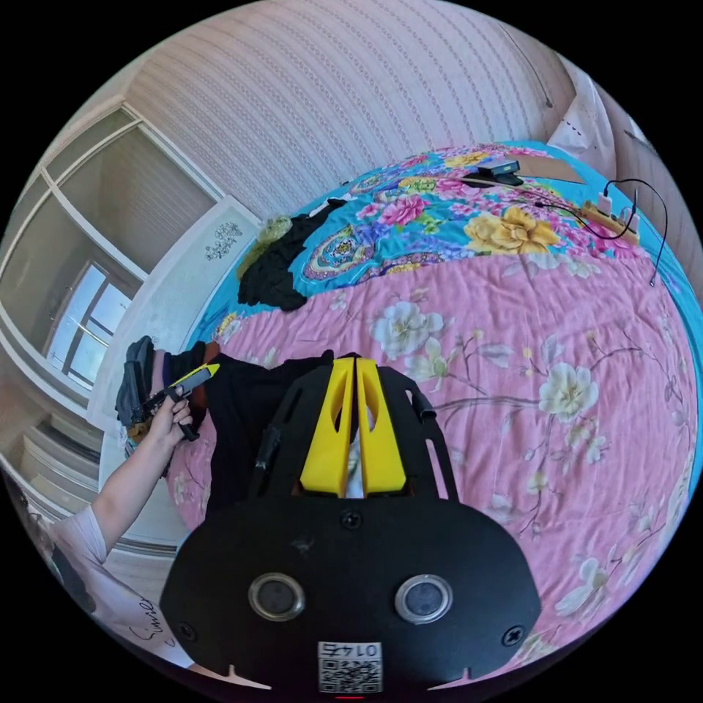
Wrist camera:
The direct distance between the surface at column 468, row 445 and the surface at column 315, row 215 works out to 103.5 cm.
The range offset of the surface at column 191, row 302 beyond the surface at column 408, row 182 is 47.7 cm.
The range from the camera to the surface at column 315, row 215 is 83.0 cm.
